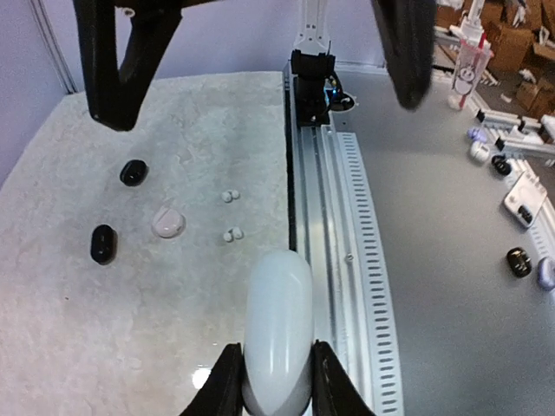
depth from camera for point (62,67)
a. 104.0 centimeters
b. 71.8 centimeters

b

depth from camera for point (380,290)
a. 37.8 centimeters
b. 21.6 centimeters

a

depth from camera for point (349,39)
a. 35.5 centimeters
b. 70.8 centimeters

b

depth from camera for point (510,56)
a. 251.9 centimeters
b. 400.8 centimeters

a

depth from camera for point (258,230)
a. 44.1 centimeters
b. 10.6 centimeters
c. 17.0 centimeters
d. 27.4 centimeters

a

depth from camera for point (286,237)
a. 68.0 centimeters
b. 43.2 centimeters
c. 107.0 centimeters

b

